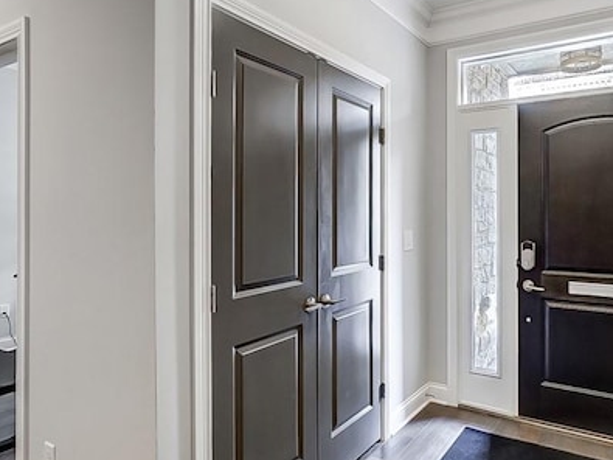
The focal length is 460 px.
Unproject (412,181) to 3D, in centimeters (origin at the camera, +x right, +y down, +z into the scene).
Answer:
(72, -33, 304)

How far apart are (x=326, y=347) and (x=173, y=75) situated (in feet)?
4.50

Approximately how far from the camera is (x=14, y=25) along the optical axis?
2.08 metres

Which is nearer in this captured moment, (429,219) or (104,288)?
(104,288)

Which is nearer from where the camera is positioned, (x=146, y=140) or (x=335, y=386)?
(x=146, y=140)

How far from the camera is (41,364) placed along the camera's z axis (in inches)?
78.1

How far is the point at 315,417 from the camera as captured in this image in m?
2.17

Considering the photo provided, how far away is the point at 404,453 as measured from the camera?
2560mm

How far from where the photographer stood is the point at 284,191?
78.4 inches

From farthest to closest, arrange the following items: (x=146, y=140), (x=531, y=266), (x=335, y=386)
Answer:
(x=531, y=266), (x=335, y=386), (x=146, y=140)

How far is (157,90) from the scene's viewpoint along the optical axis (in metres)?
1.55

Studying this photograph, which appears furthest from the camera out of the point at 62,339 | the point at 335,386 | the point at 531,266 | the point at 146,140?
the point at 531,266

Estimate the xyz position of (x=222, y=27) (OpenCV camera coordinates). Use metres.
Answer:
(-0.29, -0.73, 1.73)

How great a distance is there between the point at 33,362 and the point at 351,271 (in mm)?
1423

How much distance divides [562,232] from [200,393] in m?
2.27

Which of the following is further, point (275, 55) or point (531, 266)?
point (531, 266)

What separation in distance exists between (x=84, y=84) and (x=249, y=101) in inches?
22.4

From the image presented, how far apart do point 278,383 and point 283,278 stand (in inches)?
17.2

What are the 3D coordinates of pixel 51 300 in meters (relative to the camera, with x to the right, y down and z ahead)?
(-0.97, 0.27, 1.94)

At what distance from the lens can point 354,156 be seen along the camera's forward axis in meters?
2.44

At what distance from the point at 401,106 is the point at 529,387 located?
2.01m

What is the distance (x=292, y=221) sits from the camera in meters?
2.04

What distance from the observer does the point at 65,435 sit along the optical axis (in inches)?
73.8
